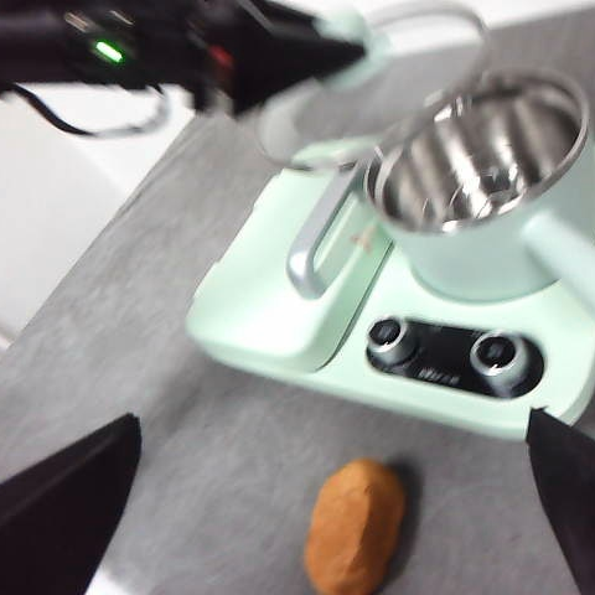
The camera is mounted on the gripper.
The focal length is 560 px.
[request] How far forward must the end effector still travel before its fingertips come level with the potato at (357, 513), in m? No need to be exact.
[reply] around 0.19 meters
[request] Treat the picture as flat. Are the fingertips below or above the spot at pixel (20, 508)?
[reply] above
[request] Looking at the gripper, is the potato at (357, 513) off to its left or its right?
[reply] right
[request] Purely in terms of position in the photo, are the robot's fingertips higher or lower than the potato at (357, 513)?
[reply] higher
